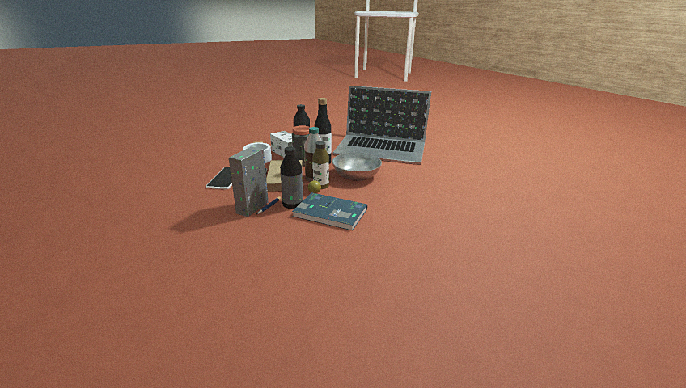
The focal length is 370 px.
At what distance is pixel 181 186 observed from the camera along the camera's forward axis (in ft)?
3.764

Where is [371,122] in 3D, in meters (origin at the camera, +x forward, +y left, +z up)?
(1.540, -0.121, 0.302)

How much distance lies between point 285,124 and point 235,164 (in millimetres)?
858

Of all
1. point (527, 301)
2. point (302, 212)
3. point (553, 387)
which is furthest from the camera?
point (302, 212)

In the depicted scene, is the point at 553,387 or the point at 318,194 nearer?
the point at 553,387

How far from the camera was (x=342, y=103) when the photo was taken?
6.974 ft

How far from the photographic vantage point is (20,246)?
856 millimetres

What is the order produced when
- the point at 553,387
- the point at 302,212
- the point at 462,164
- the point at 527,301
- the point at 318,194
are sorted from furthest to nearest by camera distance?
the point at 462,164, the point at 318,194, the point at 302,212, the point at 527,301, the point at 553,387

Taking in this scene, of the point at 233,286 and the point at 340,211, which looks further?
the point at 340,211

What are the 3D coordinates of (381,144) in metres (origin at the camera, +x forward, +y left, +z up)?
(1.482, -0.156, 0.202)

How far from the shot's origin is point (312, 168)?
3.825ft

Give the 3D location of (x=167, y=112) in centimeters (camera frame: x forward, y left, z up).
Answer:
(188.1, 90.2, 41.9)

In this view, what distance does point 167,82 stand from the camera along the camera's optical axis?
256.9 centimetres

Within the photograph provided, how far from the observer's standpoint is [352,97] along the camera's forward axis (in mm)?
1526

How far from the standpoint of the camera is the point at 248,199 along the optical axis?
3.200 feet

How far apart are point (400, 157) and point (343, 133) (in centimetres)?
36.7

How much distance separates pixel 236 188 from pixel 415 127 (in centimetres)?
83.3

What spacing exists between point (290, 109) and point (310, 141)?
2.995ft

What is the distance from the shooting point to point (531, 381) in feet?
1.879

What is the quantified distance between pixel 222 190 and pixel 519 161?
1.076 m

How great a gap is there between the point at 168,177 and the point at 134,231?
1.058ft

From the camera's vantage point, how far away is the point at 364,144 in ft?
4.850

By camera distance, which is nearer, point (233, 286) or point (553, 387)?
point (553, 387)
